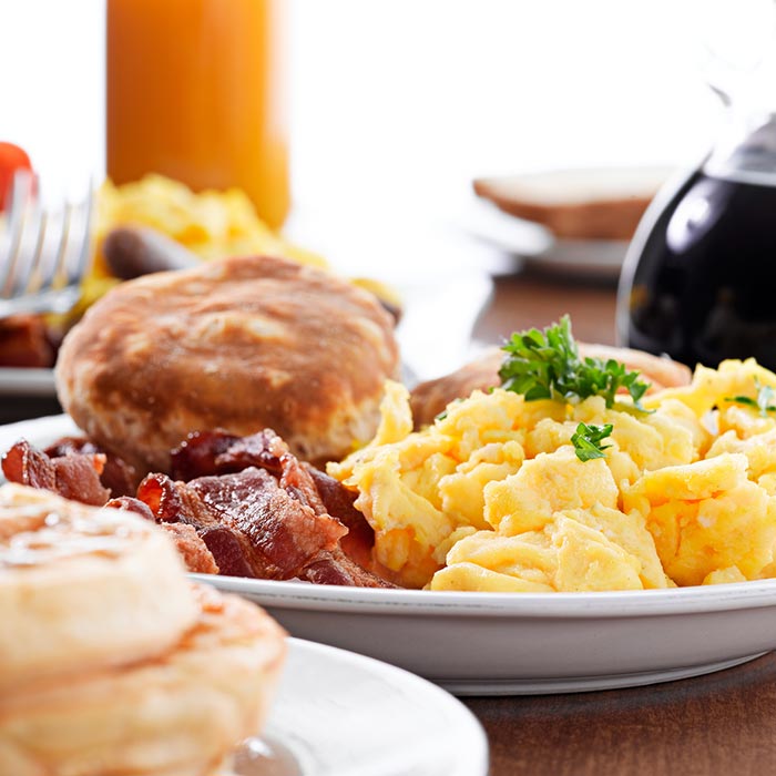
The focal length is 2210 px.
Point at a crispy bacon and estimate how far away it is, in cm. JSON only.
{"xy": [225, 506], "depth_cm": 44.2}
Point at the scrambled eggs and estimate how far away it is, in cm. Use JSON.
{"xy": [194, 220], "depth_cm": 82.2}
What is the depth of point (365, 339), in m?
0.534
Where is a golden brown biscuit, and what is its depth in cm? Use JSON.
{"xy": [230, 360], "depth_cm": 52.2}
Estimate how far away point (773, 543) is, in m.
0.432
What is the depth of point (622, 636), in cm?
39.7
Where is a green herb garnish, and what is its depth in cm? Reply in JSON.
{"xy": [563, 369], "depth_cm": 46.7}
